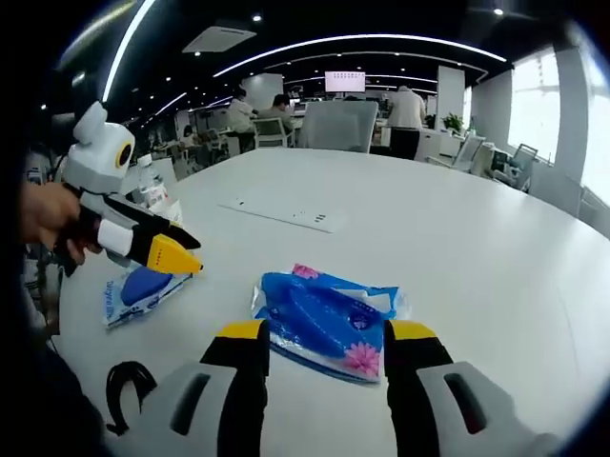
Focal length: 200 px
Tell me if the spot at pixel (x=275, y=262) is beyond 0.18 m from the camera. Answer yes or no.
yes

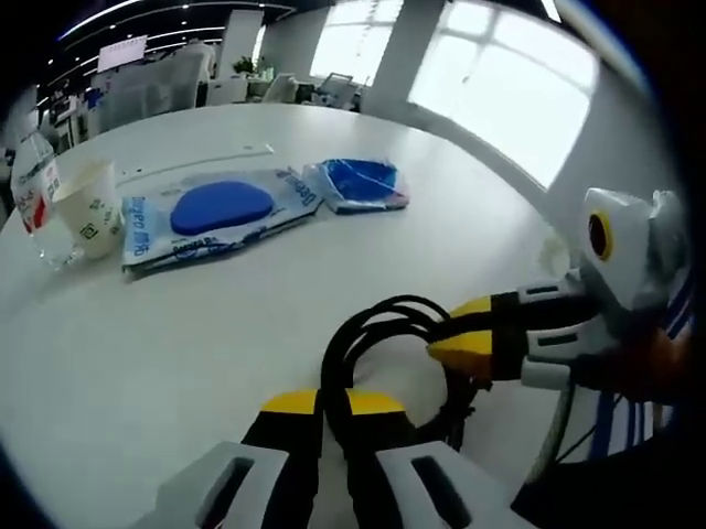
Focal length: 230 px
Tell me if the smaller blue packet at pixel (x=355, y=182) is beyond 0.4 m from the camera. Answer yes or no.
no

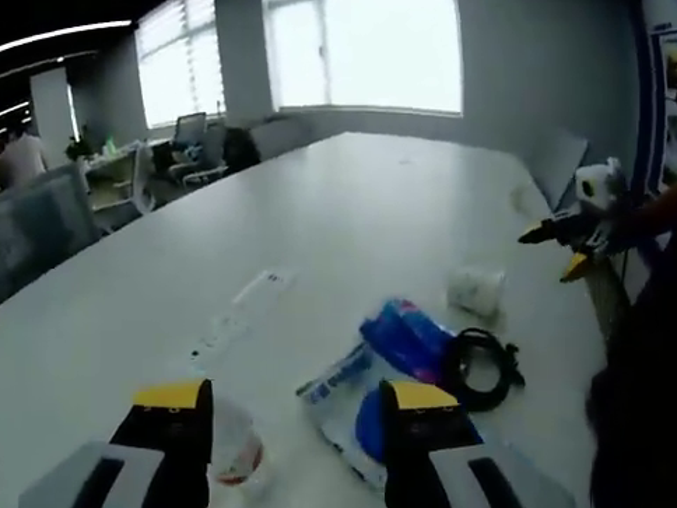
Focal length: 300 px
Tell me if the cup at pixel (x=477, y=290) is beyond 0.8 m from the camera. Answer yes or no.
no

